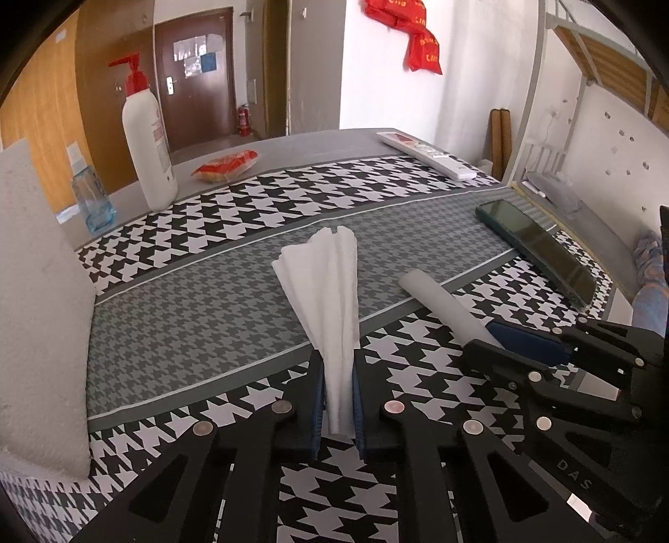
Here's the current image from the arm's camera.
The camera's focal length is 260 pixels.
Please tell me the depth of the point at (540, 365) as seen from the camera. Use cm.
It's roughly 9.2cm from the lens.
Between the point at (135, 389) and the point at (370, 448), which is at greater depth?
The point at (135, 389) is further away.
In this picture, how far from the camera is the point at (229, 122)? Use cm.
Roughly 274.4cm from the viewpoint.
